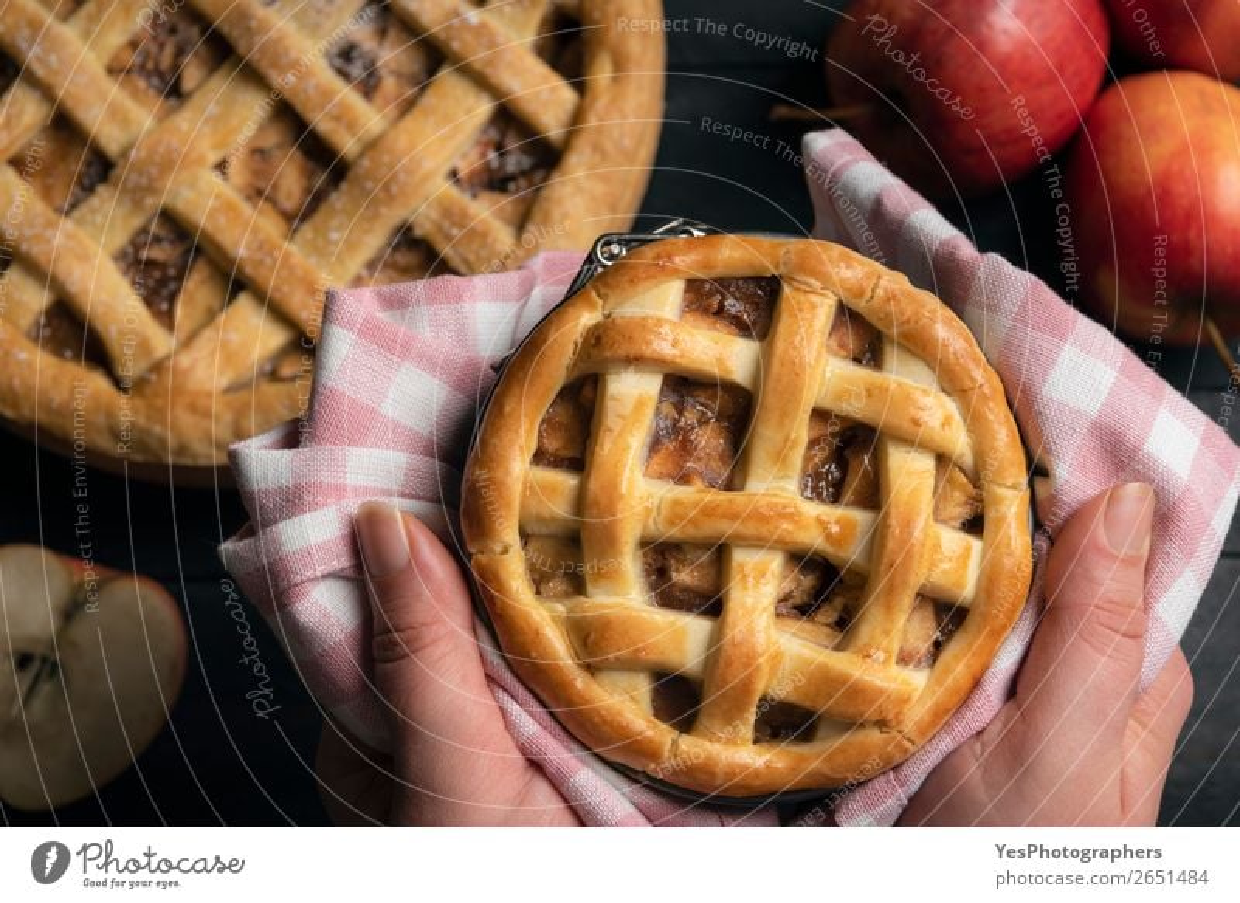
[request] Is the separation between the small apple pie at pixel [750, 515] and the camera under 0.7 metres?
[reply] yes
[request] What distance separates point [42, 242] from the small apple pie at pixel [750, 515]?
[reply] 22.5 centimetres
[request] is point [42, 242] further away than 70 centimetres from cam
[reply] no
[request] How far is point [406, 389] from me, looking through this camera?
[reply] 41.5 centimetres
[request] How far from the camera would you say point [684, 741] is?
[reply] 37.9 centimetres
